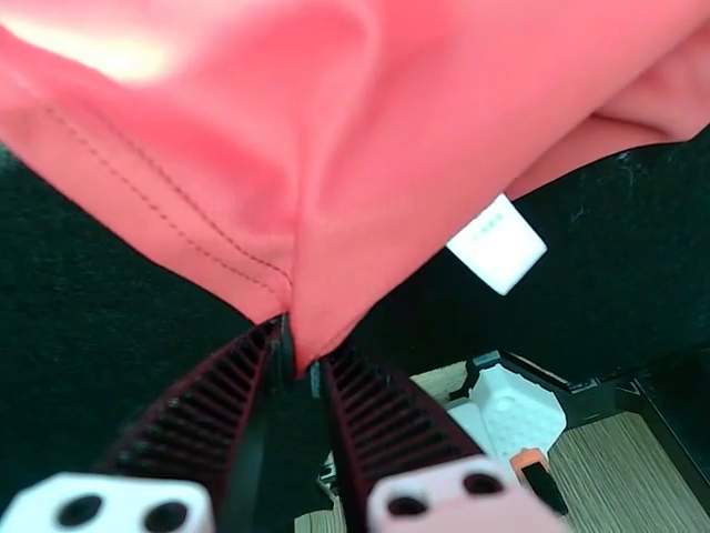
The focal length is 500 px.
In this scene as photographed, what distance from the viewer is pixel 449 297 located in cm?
20.1

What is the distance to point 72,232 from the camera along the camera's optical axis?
0.539 ft

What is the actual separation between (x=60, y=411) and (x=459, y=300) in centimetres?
17.2

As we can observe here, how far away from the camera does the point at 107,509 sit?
6.9cm

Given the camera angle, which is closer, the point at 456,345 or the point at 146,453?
the point at 146,453

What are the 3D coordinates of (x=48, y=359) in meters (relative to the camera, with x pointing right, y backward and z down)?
(-0.113, -0.195, 0.038)

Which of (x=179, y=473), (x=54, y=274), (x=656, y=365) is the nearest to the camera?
(x=179, y=473)

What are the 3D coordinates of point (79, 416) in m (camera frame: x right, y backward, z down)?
(-0.112, -0.216, 0.067)

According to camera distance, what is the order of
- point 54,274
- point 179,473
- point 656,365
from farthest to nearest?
point 656,365
point 54,274
point 179,473

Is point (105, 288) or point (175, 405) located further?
point (105, 288)

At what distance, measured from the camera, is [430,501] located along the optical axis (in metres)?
0.074

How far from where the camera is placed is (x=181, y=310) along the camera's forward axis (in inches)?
7.40

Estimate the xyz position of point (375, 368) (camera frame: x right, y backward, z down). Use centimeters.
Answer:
(0.7, -10.8, 2.3)

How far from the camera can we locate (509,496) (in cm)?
7.4

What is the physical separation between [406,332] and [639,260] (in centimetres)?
9.5

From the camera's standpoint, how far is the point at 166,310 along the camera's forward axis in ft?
0.613

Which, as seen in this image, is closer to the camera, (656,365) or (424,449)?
(424,449)

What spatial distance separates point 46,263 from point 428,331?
0.145 metres

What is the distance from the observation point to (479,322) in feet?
0.696

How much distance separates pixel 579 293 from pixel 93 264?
0.607 ft

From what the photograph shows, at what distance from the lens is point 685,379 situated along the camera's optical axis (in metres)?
0.245

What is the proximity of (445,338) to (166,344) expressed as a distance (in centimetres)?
11.4

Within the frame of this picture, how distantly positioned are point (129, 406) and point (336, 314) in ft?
0.445
